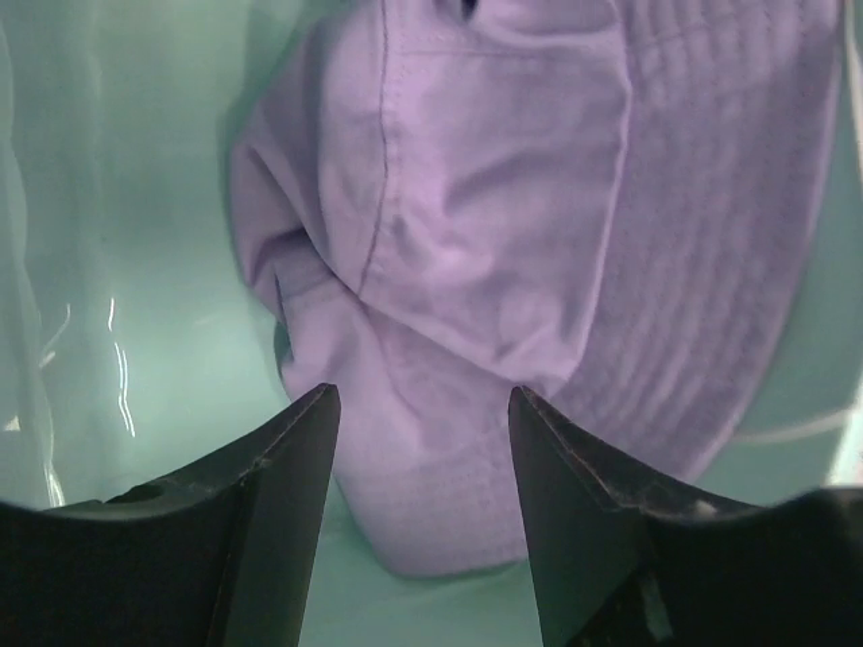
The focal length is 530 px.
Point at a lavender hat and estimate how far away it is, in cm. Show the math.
Position in the image: (556, 196)
Endpoints: (254, 287), (794, 287)
Size in pixels = 794 - 254 = 540 px
Real size ≈ 17.2 cm
Depth = focal length * real size / size in pixels = 530 * 17.2 / 540 = 16.9 cm
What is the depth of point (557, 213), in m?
0.172
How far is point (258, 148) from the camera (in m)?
0.176
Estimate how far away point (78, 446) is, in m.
0.196
